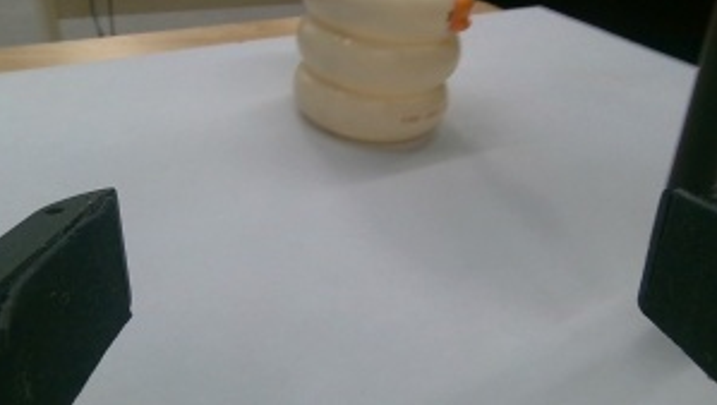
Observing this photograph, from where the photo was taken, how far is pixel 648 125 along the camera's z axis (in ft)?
1.324

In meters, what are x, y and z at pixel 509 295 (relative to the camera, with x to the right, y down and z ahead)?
(0.067, 0.042, 0.236)

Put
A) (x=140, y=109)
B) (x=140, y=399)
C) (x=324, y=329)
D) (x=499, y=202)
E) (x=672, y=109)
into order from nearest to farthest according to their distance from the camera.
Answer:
(x=140, y=399), (x=324, y=329), (x=499, y=202), (x=140, y=109), (x=672, y=109)

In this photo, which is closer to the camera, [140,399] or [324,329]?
[140,399]

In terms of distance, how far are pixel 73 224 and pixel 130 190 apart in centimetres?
19.9

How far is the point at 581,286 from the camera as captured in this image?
249mm

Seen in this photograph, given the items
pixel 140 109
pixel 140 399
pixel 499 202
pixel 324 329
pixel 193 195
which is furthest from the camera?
pixel 140 109

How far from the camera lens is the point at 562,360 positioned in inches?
8.34

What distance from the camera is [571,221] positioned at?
11.40 inches

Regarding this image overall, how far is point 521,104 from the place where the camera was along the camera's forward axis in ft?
1.337

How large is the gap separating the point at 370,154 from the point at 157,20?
4.572 ft

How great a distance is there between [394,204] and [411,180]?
1.07 inches

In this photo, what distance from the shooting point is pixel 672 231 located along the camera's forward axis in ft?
0.301

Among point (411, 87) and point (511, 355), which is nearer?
point (511, 355)

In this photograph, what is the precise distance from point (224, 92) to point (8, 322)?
12.55 inches

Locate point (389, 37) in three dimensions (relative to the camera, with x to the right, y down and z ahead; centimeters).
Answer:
(1.7, -8.9, 28.2)

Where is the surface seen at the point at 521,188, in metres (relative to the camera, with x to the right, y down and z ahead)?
(0.095, -0.009, 0.311)

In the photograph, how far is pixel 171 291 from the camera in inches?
8.29

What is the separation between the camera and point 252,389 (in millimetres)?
181

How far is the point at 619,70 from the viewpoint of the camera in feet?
1.612

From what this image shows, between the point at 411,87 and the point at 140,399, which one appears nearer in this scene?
the point at 140,399

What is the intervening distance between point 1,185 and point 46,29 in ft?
4.713

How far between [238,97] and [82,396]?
9.19 inches
